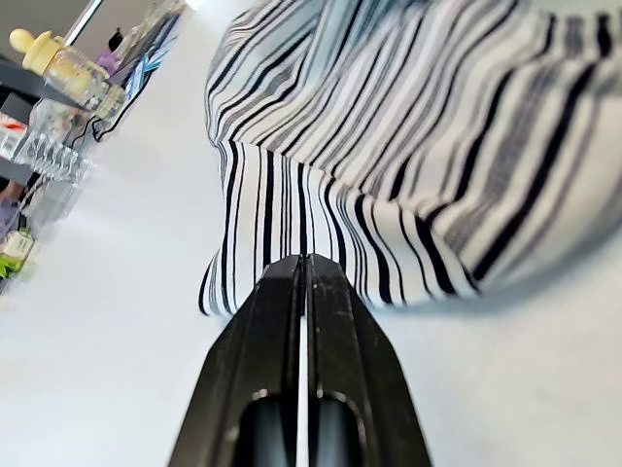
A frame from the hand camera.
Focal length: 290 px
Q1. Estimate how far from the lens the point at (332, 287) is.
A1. ~74 millimeters.

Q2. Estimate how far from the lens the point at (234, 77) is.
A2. ~274 millimeters.

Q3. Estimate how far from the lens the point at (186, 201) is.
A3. ~266 millimeters.

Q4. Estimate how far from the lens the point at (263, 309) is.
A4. ~68 millimeters.

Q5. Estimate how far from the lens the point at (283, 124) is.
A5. ~222 millimeters.

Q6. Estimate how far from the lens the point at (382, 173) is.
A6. ~153 millimeters.

